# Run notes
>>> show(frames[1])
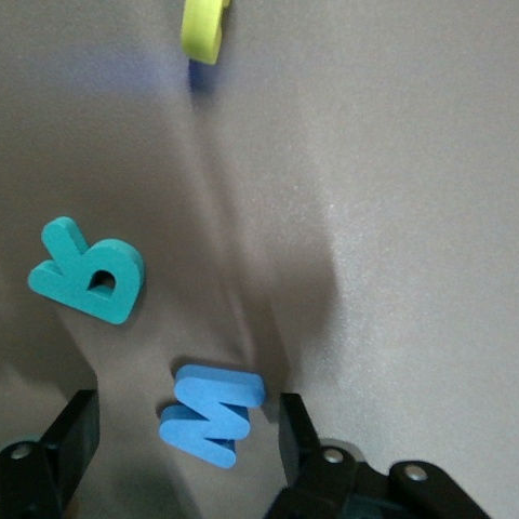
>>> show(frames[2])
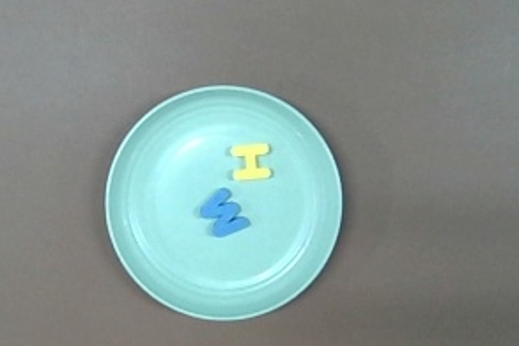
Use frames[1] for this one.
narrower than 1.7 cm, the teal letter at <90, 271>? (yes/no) no
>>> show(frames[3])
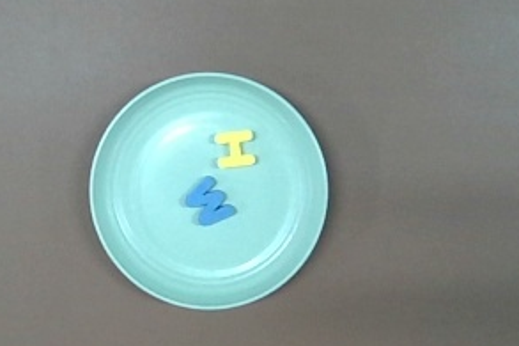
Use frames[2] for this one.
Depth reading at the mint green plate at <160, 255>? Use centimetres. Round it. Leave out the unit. 61
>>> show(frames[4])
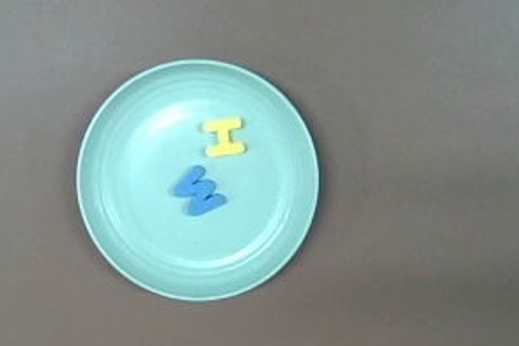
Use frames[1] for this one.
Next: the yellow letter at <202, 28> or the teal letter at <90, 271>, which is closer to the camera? yellow letter
